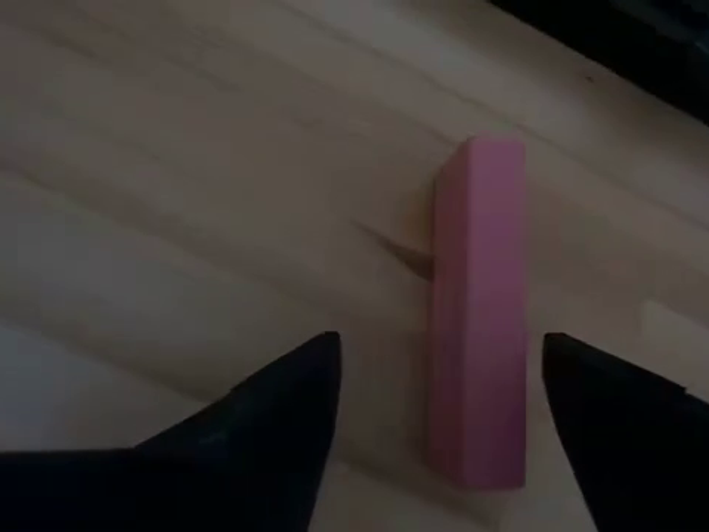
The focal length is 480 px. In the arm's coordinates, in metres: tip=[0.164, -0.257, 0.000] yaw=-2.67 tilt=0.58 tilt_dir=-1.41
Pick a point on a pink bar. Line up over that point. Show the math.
Pink bar: pixel (480, 312)
Where the gripper would land: (447, 349)
Error right in the picture ≈ 0.005 m
Error up in the picture ≈ 0.008 m
Picture right, in the arm's axes = (cos(yaw), sin(yaw)) = (cos(-2.67), sin(-2.67)) = (-0.891, -0.454)
Picture up, in the arm's axes = (-sin(yaw), cos(yaw)) = (0.454, -0.891)
Move = error right · picture right + error up · picture up = 0.005 · (-0.891, -0.454) + 0.008 · (0.454, -0.891) = (-0.001, -0.009) m
Target = tip + move = (0.164, -0.257) + (-0.001, -0.009) = (0.163, -0.266) m
Length of the move = √((-0.001)² + (-0.009)²) = 0.009 m
Lined up already (within 0.02 m)? 0.009 < 0.02, so yes
